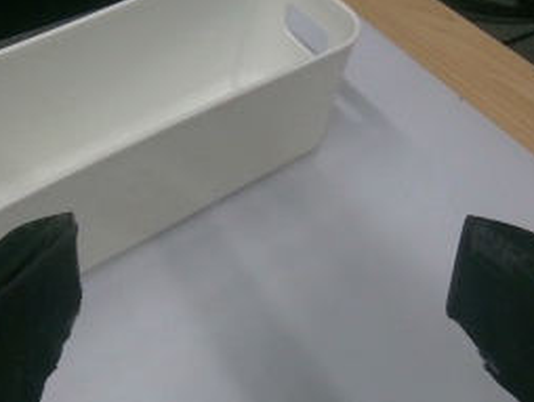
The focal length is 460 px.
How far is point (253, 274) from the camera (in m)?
0.270
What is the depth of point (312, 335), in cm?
24.9
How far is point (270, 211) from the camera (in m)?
0.291
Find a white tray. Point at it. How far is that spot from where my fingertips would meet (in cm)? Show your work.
Where the fingertips would meet: pixel (254, 240), depth ≈ 11.2 cm
White tray: pixel (125, 116), depth ≈ 31.4 cm
Forward = object depth − fingertip depth = 31.4 − 11.2 = 20.2 cm
Right of the fingertips ≈ -7.3 cm
Down from the fingertips ≈ -7.3 cm
Straight-line distance = √(forward² + right² + down²) = √(20.2² + (-7.3)² + (-7.3)²) = 22.7 cm
